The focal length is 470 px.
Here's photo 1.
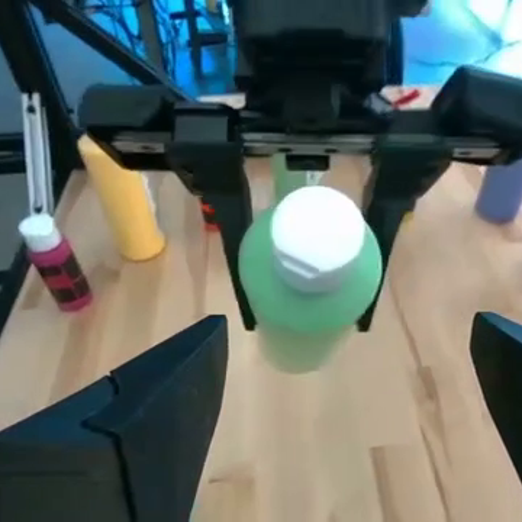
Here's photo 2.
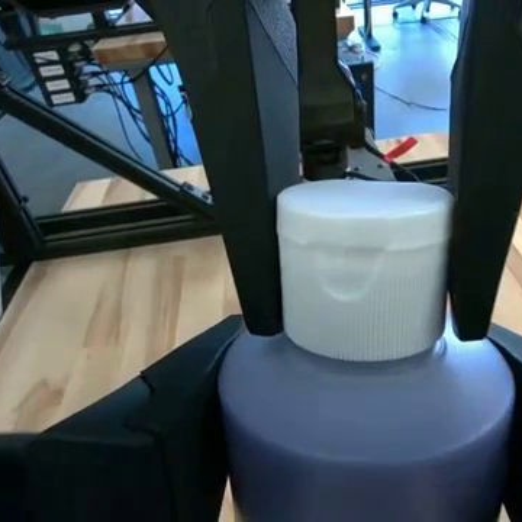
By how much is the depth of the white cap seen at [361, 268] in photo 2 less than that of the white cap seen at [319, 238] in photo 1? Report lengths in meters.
0.069 m
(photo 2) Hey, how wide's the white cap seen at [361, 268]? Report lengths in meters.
0.024 m
